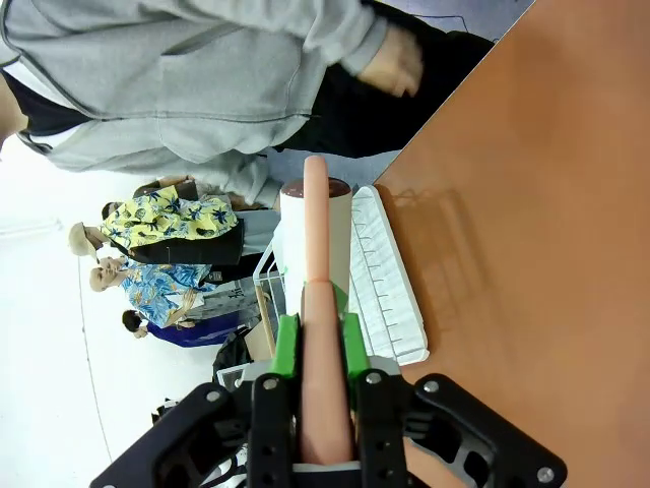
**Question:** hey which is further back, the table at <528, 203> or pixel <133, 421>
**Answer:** pixel <133, 421>

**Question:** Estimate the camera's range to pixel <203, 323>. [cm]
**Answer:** approx. 458 cm

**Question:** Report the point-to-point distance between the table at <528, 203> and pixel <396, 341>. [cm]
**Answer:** approx. 35 cm

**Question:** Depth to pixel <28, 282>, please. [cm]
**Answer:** approx. 437 cm

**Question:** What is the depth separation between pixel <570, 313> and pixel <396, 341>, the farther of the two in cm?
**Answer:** approx. 29 cm

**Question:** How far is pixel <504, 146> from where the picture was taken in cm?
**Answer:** approx. 39 cm

